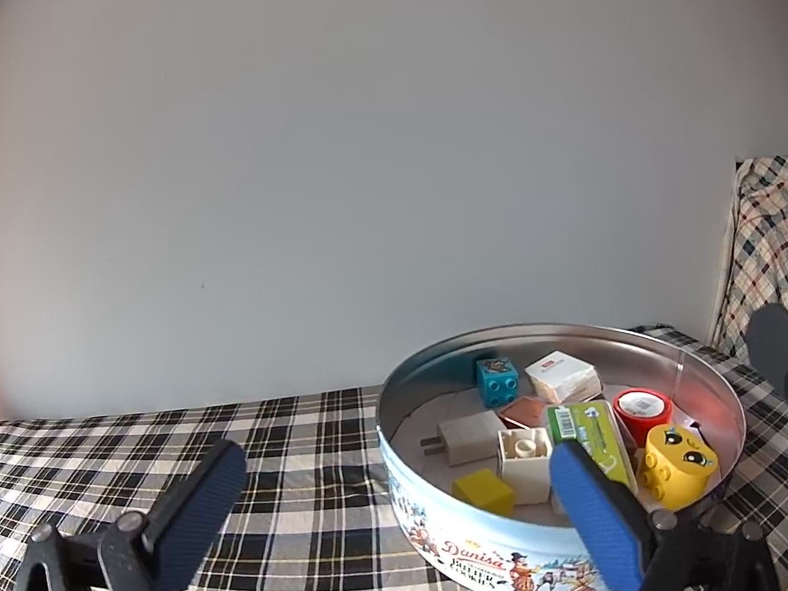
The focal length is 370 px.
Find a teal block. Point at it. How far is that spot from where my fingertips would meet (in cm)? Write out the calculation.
Where the fingertips would meet: pixel (395, 433), depth ≈ 13.1 cm
Teal block: pixel (497, 381), depth ≈ 31.0 cm
Ahead = object depth - fingertip depth = 31.0 - 13.1 = 17.9 cm
Right of the fingertips ≈ 8.9 cm
Down from the fingertips ≈ 0.3 cm
Total distance = sqrt(ahead^2 + right^2 + down^2) = sqrt(17.9^2 + 8.9^2 + 0.3^2) = 20.0 cm
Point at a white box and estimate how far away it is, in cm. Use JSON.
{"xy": [562, 375], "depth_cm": 27.0}
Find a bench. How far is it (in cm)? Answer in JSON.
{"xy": [300, 527], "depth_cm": 21.3}
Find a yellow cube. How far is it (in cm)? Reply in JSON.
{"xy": [483, 490], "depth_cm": 18.6}
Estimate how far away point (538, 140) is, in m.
0.356
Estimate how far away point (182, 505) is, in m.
0.066
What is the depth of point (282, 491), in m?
0.249
